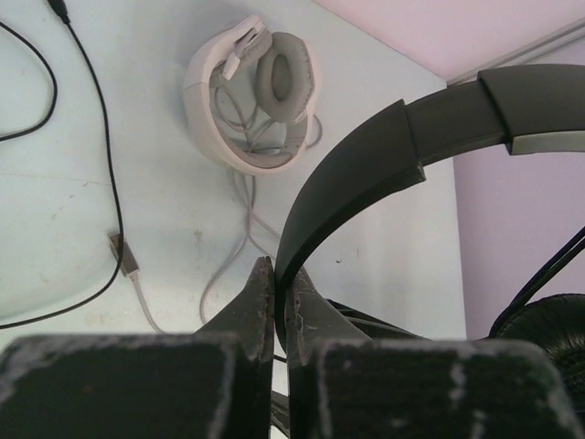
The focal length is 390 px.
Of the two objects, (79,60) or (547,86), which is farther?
(79,60)

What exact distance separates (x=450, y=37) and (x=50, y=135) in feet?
2.429

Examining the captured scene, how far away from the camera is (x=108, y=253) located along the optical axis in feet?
1.366

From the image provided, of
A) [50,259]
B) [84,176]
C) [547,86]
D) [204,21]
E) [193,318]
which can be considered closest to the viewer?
[547,86]

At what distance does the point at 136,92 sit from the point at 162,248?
0.615ft

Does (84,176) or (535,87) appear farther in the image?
(84,176)

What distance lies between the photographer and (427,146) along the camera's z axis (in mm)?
80

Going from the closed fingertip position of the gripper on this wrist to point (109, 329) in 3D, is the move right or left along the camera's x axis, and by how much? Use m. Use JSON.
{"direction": "left", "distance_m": 0.187}

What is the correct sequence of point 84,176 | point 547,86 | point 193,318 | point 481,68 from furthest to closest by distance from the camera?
point 481,68, point 193,318, point 84,176, point 547,86

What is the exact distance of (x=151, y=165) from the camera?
18.14 inches

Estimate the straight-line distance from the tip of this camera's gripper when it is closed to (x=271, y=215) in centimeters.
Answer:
40.8

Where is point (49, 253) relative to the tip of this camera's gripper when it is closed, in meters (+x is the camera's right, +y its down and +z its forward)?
(-0.236, 0.016, 0.234)

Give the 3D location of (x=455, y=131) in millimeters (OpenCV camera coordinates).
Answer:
(33, -18, 79)

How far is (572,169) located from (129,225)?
0.784 metres

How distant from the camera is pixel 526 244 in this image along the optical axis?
79.2 cm

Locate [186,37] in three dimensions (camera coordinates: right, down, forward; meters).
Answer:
(-0.141, -0.242, 0.517)

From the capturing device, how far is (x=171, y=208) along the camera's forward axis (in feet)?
1.534

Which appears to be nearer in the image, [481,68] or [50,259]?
[50,259]

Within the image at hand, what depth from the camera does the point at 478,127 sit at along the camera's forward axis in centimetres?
7.7

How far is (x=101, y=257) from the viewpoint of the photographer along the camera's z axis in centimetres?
41.2

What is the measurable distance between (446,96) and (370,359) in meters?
0.070

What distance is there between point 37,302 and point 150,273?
111 mm

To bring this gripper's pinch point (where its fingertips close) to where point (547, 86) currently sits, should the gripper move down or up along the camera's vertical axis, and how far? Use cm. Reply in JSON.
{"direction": "up", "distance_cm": 4.5}

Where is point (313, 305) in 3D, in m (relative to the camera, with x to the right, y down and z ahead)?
(0.005, 0.021, 0.097)

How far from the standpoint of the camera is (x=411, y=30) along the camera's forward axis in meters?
0.770

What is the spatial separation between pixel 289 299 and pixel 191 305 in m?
0.389

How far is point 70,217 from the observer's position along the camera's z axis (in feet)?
1.312
